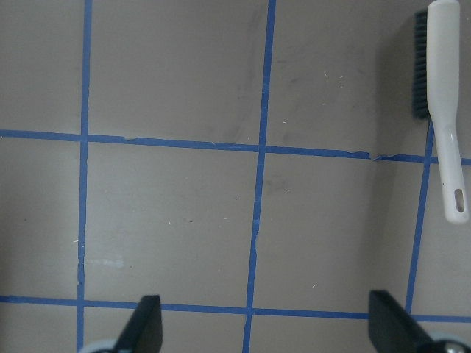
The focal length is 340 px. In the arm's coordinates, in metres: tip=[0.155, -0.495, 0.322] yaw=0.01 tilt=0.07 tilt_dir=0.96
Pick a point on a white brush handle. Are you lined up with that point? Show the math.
White brush handle: at (444, 11)
Where the gripper would land: (238, 208)
Offset right in the picture ≈ 0.251 m
Offset up in the picture ≈ 0.242 m
Picture right, in the arm's axes = (cos(yaw), sin(yaw)) = (cos(0.01), sin(0.01)) = (1.000, 0.010)
Picture up, in the arm's axes = (-sin(yaw), cos(yaw)) = (-0.010, 1.000)
Move = offset right × picture right + offset up × picture up = 0.251 × (1.000, 0.010) + 0.242 × (-0.010, 1.000) = (0.249, 0.245) m
New position = tip + move = (0.155, -0.495) + (0.249, 0.245) = (0.404, -0.250) m
Length of the move = √(0.249² + 0.245²) = 0.349 m
Lined up (within 0.02 m)? 0.349 ≥ 0.02, so no
